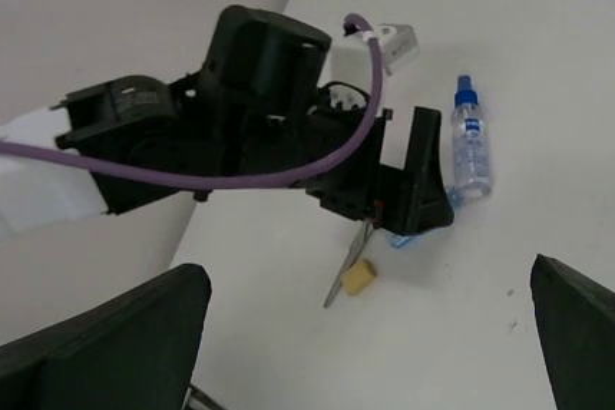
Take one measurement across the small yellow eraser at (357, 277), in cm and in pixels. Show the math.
True size: about 3.7 cm
Edge pixels: (345, 290), (371, 264)
Apparent size = sqrt((371 - 345)^2 + (290 - 264)^2) = 37 px
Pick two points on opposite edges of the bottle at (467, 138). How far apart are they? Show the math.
True size: about 3.1 cm
Edge pixels: (451, 139), (486, 137)
Apparent size = sqrt((486 - 451)^2 + (139 - 137)^2) = 35 px
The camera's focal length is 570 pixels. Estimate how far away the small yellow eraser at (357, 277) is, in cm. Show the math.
Distance = focal length * true size / apparent size = 570 * 3.7 / 37 = 57.0 cm
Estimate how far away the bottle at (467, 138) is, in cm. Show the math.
Distance = focal length * true size / apparent size = 570 * 3.1 / 35 = 50.5 cm
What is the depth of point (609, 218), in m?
0.43
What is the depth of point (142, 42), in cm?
77.3
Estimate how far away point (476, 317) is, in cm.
46.6
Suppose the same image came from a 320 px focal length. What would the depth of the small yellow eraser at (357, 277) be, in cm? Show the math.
Distance = focal length * true size / apparent size = 320 * 3.7 / 37 = 32.0 cm
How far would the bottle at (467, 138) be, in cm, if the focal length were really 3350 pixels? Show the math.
Distance = focal length * true size / apparent size = 3350 * 3.1 / 35 = 296.7 cm
